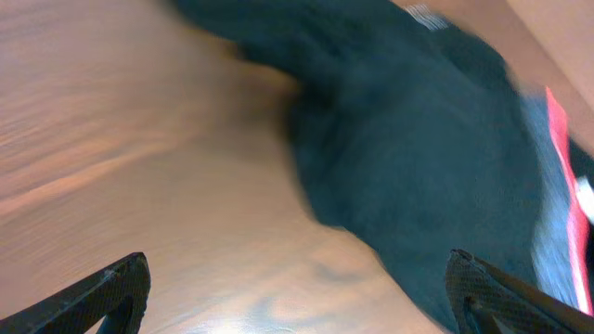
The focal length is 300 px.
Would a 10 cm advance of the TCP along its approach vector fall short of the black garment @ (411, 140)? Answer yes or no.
Yes
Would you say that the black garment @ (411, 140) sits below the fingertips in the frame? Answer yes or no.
No
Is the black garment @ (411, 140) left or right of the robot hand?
Right
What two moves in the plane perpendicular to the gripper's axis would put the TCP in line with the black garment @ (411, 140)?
12.9 cm to the right, then 4.2 cm down
